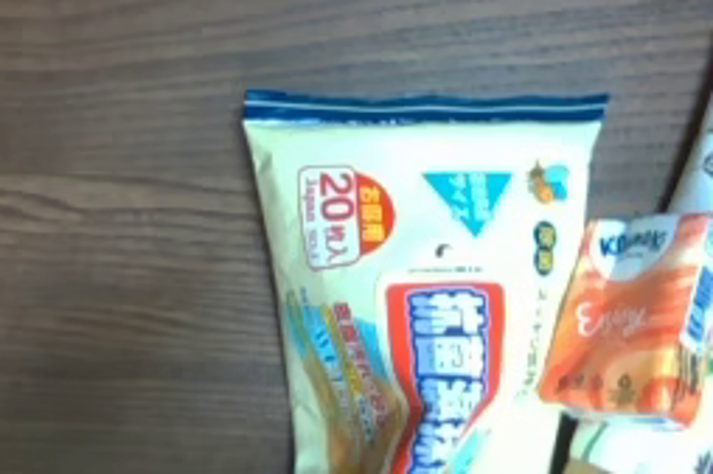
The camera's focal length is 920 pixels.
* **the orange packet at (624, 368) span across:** 5.0 centimetres.
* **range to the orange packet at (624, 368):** 32.9 centimetres.
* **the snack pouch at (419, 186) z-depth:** 32.8 centimetres.
